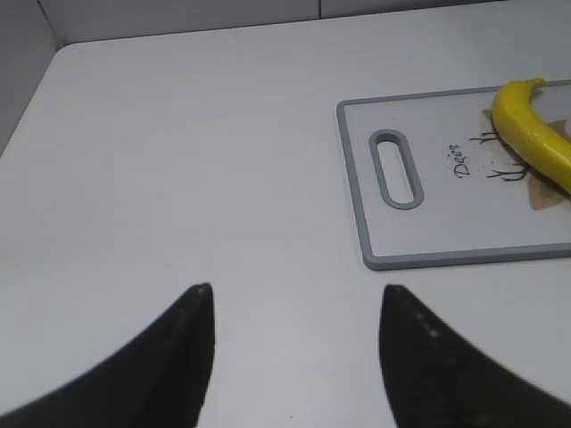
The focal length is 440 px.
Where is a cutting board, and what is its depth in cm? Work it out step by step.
Position in the image: (473, 205)
Edges: (351, 188), (534, 171)
Apparent span = sqrt((534 - 351)^2 + (188 - 171)^2) = 184 px
Physical span ≈ 17.6 cm
Depth = focal length * physical span / apparent span = 440 * 17.6 / 184 = 42.1 cm
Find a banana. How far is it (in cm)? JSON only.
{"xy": [540, 146], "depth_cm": 40.5}
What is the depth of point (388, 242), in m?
0.388
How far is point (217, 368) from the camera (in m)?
0.334
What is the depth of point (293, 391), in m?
0.319
